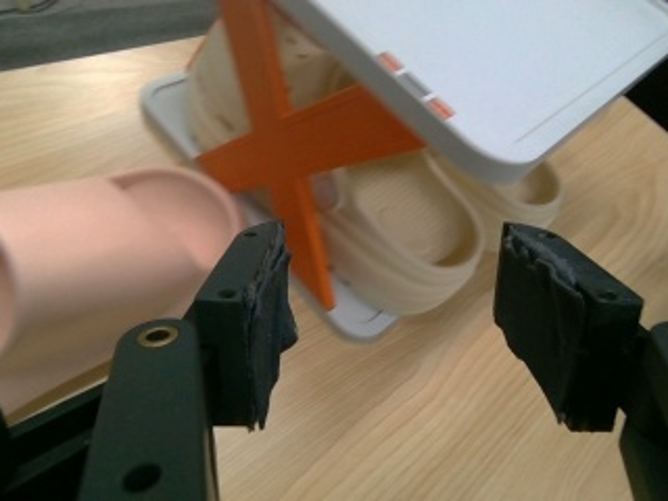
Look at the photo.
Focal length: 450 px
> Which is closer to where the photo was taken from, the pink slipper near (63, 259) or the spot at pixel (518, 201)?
pink slipper near (63, 259)
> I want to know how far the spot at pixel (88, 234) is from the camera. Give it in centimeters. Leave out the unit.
21.4
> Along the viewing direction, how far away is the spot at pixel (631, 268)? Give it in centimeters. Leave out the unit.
39.6
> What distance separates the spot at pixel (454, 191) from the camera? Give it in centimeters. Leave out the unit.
29.6
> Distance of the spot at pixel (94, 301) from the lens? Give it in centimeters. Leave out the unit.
21.3
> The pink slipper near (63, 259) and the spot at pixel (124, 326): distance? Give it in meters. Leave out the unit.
0.050
